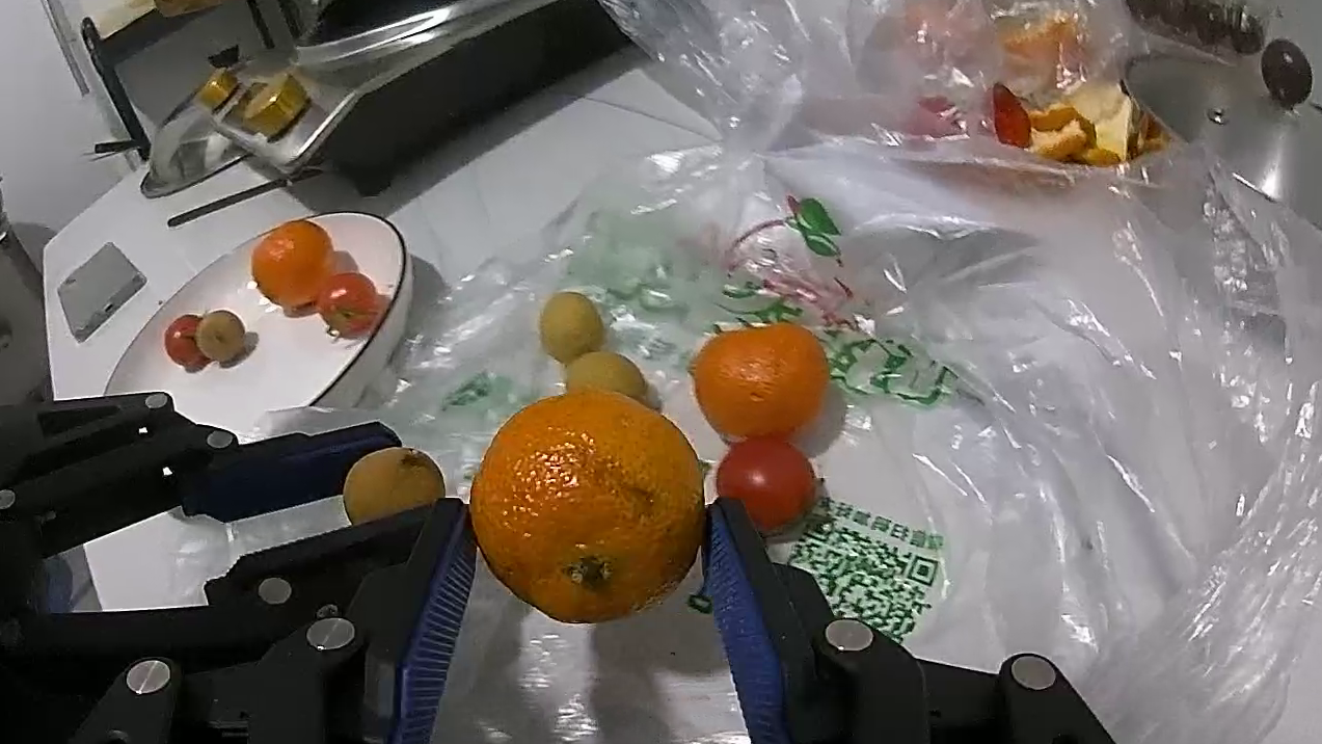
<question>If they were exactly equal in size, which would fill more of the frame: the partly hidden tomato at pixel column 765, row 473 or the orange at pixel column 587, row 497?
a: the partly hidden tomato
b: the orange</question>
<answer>b</answer>
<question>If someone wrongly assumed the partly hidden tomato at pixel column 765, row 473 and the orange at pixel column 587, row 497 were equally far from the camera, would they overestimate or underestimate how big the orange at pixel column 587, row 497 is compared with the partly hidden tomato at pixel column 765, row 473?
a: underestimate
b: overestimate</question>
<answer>b</answer>
